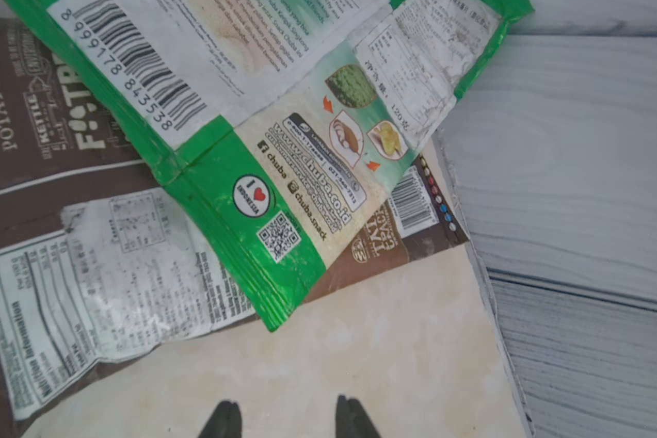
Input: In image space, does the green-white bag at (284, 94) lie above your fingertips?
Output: Yes.
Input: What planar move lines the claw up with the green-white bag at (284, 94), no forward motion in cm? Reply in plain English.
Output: Adjust 0.5 centimeters to the left and 5.4 centimeters up.
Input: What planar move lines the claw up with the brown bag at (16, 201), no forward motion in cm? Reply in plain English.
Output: Adjust 11.5 centimeters to the left and 2.6 centimeters up.
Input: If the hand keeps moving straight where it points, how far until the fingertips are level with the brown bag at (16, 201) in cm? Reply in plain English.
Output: Approximately 6.7 centimeters.
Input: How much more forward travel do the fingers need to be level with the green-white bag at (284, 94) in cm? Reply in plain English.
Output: I'd say 14.2 centimeters.
